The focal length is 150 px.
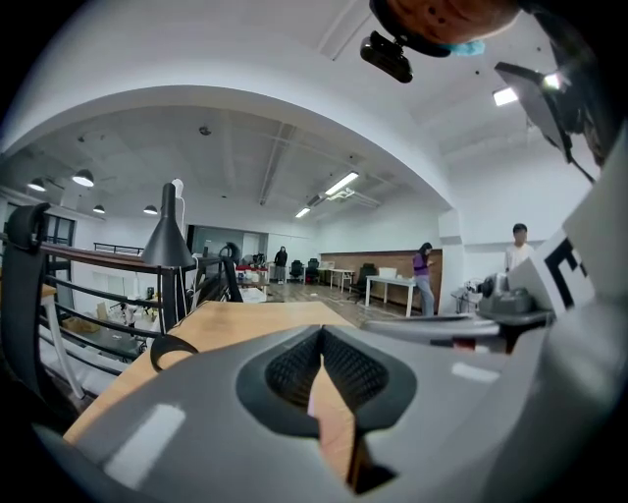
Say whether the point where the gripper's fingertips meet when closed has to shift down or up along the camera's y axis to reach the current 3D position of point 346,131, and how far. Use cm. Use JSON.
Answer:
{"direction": "up", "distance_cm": 103.4}

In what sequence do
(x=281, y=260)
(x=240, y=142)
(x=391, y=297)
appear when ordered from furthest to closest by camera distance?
(x=281, y=260) → (x=391, y=297) → (x=240, y=142)

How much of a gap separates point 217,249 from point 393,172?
18.417 ft

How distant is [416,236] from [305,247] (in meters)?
3.954

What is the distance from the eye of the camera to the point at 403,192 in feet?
10.773

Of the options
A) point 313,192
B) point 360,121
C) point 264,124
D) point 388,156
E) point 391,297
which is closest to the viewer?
point 360,121

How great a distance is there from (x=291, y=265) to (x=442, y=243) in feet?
15.559

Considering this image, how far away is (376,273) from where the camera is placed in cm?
388.4

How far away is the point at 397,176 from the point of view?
1529 mm

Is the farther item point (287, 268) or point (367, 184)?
point (287, 268)

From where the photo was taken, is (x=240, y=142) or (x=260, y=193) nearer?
(x=240, y=142)

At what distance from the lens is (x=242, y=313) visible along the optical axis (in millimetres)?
687

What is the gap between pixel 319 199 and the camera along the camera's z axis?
3850mm

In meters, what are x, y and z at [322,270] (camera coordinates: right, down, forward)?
(0.136, 0.750, 5.714)

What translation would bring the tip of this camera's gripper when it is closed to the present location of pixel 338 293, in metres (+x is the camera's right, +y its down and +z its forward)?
(0.574, 1.217, 4.254)

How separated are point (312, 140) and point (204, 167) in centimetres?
304.4

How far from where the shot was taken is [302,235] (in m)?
5.808

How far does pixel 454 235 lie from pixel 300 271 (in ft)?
16.074

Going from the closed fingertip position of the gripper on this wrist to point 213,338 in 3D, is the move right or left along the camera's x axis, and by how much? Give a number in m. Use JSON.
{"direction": "left", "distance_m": 0.385}

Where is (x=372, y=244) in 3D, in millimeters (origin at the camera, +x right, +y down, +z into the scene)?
(1529, -211, 4074)

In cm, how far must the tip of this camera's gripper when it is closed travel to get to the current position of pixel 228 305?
90.3

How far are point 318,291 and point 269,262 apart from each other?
2.070 m

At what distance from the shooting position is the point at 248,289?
1.476m

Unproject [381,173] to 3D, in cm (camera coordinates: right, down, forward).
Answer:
(143.7, -180.5, 302.9)

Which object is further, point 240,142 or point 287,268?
point 287,268

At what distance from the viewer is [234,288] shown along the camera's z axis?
1.068 metres

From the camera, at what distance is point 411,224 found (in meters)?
3.083
